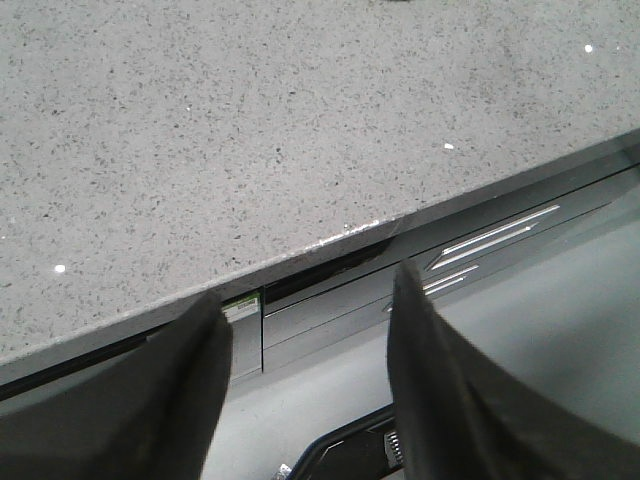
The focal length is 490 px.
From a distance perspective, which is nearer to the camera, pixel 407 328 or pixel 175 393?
pixel 175 393

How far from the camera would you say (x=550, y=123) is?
317 mm

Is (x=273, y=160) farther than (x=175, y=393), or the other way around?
(x=273, y=160)

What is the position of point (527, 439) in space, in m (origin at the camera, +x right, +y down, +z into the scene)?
(0.027, 0.029, 0.065)

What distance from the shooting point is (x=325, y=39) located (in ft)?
1.068

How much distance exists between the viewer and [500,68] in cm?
33.1

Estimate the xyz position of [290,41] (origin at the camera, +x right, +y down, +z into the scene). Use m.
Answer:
(-0.020, -0.115, 0.322)

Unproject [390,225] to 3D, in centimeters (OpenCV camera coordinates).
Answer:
(4.1, 0.5, 28.6)

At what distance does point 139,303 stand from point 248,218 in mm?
70

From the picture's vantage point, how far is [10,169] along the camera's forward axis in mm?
267

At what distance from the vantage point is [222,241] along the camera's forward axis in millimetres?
264

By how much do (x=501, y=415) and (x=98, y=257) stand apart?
0.230 meters

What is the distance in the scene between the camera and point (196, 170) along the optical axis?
0.279 meters

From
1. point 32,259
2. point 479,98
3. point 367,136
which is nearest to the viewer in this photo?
point 32,259

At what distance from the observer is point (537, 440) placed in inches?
2.53

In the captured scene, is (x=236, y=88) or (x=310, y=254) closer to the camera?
(x=310, y=254)

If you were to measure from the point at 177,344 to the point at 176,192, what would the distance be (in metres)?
0.191

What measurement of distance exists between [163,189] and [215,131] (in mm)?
47

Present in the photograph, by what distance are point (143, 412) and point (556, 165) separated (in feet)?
1.015

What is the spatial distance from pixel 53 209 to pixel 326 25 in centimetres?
20.3

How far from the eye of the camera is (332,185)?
28.4 cm

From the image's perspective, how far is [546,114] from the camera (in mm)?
320

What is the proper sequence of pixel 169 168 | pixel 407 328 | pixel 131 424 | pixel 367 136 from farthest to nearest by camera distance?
pixel 367 136, pixel 169 168, pixel 407 328, pixel 131 424
